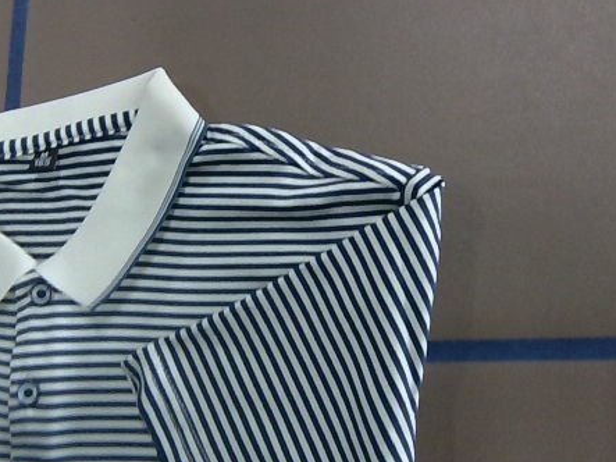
* **estimated 3D distance, the surface at (x=309, y=29) to the surface at (x=573, y=281):** 18.4 cm
* **the surface at (x=321, y=153) range from camera:** 32.4 cm
* **the surface at (x=406, y=234) depth (from camera):** 29.5 cm
* **closer to camera (the surface at (x=580, y=59) vs the surface at (x=14, y=112)):** the surface at (x=580, y=59)
* **greater camera distance (the surface at (x=309, y=29), the surface at (x=573, y=281)):** the surface at (x=309, y=29)
